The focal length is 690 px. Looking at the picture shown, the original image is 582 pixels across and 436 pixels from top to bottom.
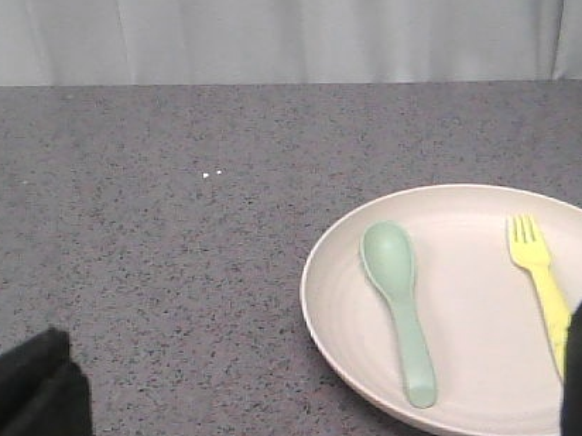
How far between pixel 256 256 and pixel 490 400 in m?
0.198

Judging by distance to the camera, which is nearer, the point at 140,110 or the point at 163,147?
the point at 163,147

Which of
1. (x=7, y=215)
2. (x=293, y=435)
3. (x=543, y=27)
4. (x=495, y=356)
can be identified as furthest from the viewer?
(x=543, y=27)

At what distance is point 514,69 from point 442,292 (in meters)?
0.362

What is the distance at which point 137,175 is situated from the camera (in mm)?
601

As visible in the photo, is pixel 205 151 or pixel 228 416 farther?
pixel 205 151

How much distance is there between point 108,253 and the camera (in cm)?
51.4

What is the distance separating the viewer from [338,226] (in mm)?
472

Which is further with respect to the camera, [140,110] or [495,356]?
[140,110]

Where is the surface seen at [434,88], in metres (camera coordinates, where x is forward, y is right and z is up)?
(0.717, 0.150, 0.136)

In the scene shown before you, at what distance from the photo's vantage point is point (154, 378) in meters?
0.410

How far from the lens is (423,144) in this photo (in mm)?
620

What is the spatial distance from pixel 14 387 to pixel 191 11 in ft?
2.156

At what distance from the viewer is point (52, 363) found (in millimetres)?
94

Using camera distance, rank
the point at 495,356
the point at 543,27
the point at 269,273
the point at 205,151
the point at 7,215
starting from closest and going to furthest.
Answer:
the point at 495,356 < the point at 269,273 < the point at 7,215 < the point at 205,151 < the point at 543,27

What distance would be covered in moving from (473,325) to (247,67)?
0.410m

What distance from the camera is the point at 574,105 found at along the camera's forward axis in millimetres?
669

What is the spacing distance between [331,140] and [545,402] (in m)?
0.332

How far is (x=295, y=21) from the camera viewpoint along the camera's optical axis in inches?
27.59

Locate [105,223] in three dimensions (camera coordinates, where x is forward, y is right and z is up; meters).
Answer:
(0.544, -0.142, -0.005)

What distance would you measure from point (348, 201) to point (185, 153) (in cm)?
16.5

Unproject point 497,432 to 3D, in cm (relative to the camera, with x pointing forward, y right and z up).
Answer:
(35.7, 10.9, -11.3)

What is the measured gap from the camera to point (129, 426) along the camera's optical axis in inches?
15.08
